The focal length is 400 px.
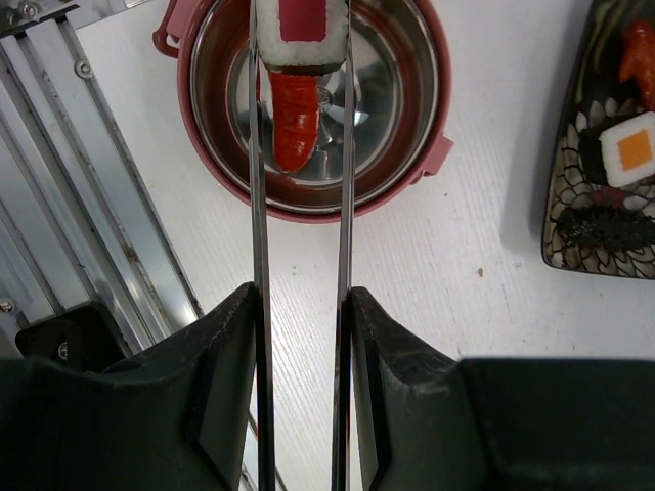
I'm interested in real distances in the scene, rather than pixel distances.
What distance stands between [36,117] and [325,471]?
35.3 centimetres

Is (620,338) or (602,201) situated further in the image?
(620,338)

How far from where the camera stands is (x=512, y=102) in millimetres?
278

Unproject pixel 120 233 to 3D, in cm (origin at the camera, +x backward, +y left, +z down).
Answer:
(-29.9, 14.9, -1.2)

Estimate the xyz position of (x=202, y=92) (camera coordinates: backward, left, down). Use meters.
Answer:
(-0.217, 0.064, -0.085)

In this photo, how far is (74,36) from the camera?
26.8 cm

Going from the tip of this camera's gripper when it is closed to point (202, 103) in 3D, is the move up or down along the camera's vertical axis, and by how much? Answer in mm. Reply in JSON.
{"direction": "up", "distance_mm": 96}

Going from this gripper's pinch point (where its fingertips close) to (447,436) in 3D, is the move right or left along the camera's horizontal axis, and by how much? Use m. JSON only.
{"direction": "right", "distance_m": 0.019}

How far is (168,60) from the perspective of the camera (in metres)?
0.26

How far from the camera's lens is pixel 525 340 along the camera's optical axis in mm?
321

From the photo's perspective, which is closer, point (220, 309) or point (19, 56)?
point (220, 309)

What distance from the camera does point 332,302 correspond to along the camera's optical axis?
30.7cm

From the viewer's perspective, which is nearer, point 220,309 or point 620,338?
point 220,309

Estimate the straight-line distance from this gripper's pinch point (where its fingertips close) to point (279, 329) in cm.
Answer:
16.9

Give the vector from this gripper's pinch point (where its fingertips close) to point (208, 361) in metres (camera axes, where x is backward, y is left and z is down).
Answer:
(0.069, 0.017, 0.006)

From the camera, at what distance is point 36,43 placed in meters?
0.27

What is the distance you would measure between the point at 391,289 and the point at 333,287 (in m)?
0.04

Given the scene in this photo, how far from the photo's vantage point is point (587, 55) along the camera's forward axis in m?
0.25

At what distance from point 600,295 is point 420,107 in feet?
0.71

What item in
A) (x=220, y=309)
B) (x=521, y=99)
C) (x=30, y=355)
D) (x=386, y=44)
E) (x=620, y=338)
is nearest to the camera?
(x=220, y=309)

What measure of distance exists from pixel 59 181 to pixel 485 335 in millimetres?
341

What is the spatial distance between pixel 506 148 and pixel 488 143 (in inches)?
0.53

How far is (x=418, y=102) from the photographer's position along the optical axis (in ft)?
0.78

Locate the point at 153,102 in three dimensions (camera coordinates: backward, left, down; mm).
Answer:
(-269, 113, -99)

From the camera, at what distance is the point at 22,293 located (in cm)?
29.8

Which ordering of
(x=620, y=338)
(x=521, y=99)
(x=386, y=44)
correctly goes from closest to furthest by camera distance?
(x=386, y=44) < (x=521, y=99) < (x=620, y=338)

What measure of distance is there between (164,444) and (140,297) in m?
0.28
